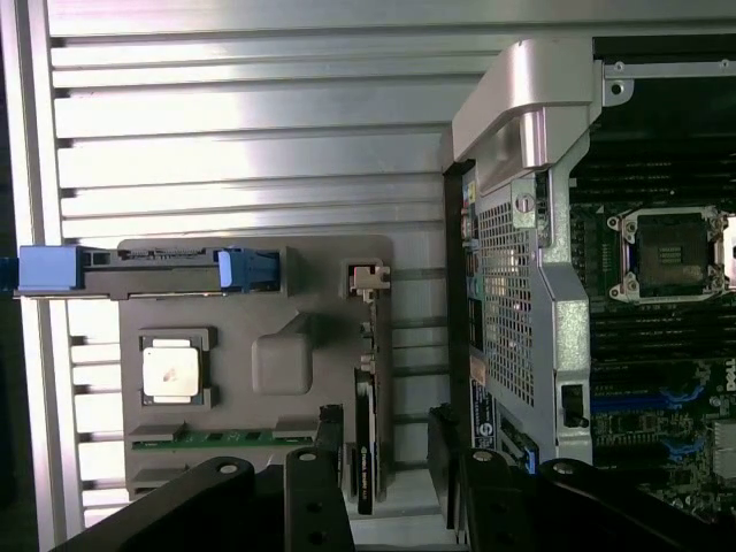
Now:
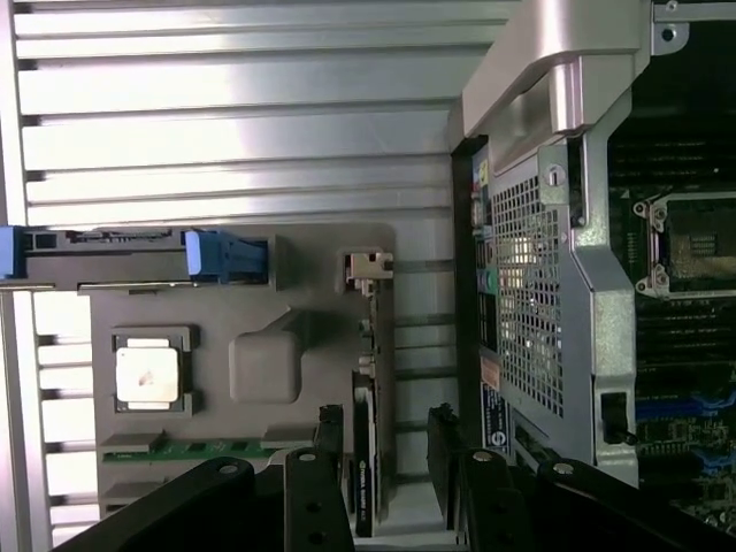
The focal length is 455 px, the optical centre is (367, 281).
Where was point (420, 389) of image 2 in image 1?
[416, 385]
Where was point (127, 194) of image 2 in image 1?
[151, 209]
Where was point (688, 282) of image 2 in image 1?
[656, 288]
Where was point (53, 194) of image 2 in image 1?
[84, 209]
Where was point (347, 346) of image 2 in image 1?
[350, 346]
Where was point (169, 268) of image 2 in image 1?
[204, 281]
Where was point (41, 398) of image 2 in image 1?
[74, 393]
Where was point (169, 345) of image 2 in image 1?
[190, 345]
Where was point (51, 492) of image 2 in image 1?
[83, 478]
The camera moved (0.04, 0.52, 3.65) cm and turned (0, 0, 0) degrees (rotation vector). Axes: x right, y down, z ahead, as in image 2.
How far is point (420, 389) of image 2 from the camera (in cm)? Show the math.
In image 1: (416, 385)
Lens distortion: small
With the camera's turn undone = (416, 385) rotated by (0, 0, 0) degrees = (416, 385)
Parallax in x = 416 - 420 = -4 px, too small to triangulate
Estimated depth ~ 33.9 cm
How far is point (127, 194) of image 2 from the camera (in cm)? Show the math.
In image 1: (151, 209)
Lens distortion: small
With the camera's turn undone = (151, 209) rotated by (0, 0, 0) degrees = (151, 209)
Parallax in x = 151 - 127 = 24 px
Pixels from centre = 151 - 367 = -216 px
Depth = (focal length * move right - pixels from centre * move ahead) / parallax = (455 * 0.04 - (-216) * 3.65) / 24 = (18.2 - (-788.4)) / 24 = 806.6 / 24 = 33.6 cm
